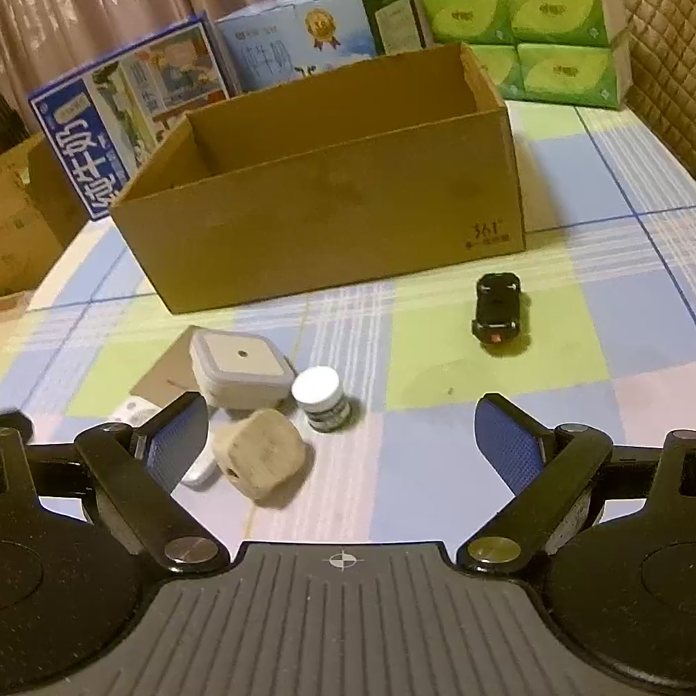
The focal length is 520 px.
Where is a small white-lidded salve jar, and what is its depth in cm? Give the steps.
Position in the image: (317, 390)
Endpoints: (307, 369), (337, 429)
Size in the image = sqrt((337 - 307)**2 + (429 - 369)**2) = 67 px
Physical size ~ 4.3 cm
Depth = focal length * physical size / size in the image = 520 * 4.3 / 67 = 33.4 cm
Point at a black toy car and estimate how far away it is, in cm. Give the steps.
Position in the image: (498, 290)
Endpoints: (476, 308), (520, 308)
Size in the image = 520 - 476 = 44 px
Physical size ~ 3.1 cm
Depth = focal length * physical size / size in the image = 520 * 3.1 / 44 = 36.6 cm
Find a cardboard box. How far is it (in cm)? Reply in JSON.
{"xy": [371, 168], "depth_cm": 37.1}
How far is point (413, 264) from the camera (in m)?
0.42
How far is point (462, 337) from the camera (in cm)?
35.9
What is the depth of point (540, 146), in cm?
53.8
